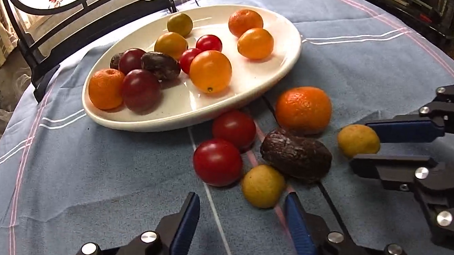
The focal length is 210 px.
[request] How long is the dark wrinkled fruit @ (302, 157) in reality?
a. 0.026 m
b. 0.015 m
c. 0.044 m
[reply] c. 0.044 m
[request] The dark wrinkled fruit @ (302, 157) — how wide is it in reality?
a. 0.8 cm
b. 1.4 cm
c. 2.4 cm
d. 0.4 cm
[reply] c. 2.4 cm
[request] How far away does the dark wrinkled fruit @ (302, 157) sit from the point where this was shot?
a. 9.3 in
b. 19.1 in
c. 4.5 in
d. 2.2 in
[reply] c. 4.5 in
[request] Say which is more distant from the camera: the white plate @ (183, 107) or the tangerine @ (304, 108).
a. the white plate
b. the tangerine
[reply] a. the white plate
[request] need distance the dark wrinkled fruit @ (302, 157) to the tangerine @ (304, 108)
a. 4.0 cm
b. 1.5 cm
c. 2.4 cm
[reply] a. 4.0 cm
